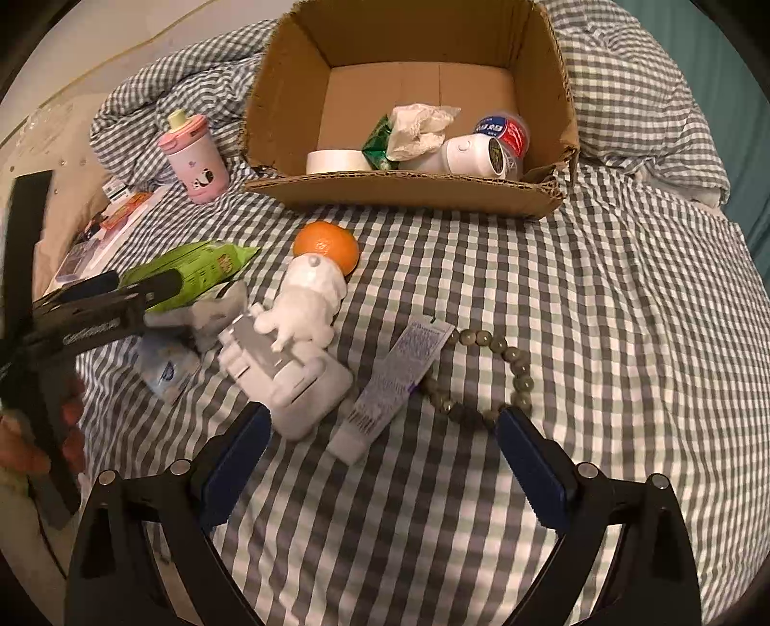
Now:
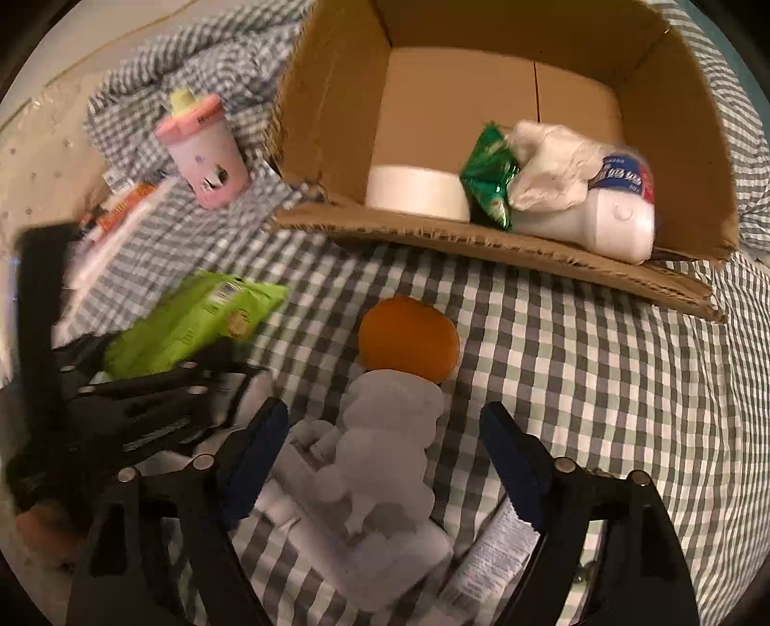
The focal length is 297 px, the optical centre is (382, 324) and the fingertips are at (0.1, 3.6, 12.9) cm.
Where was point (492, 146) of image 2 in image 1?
[380, 126]
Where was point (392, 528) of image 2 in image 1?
[306, 358]
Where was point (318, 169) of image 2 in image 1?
[272, 158]
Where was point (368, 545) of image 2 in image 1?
[287, 369]
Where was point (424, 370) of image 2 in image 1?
[327, 254]
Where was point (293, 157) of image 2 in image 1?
[255, 150]
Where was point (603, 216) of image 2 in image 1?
[451, 152]
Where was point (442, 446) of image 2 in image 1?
[348, 312]
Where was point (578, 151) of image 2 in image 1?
[419, 114]
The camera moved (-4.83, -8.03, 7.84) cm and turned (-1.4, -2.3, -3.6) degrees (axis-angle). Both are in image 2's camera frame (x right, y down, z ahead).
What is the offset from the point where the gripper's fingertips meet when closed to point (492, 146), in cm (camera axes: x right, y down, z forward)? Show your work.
Same point in image 1: (380, 126)
Lens distortion: too large to triangulate
Estimated depth ≈ 14.7 cm
Right of the camera ≈ 6.7 cm
Down from the camera ≈ -10.8 cm
Offset = (right, down, depth) − fingertips = (6.7, -10.8, 14.7) − (0.1, 3.6, 12.9) = (6.6, -14.4, 1.8) cm
If I closed now, would that point be between the fingertips? no
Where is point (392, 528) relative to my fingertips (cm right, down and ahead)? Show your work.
Same point in image 1: (306, 358)
Lens distortion: too large to triangulate
Estimated depth ≈ 12.0 cm
Right of the camera ≈ 0.5 cm
Down from the camera ≈ 10.0 cm
Offset = (right, down, depth) − fingertips = (0.5, 10.0, 12.0) − (0.1, 3.6, 12.9) = (0.4, 6.4, -0.9) cm
If I closed now, would that point be between the fingertips? no
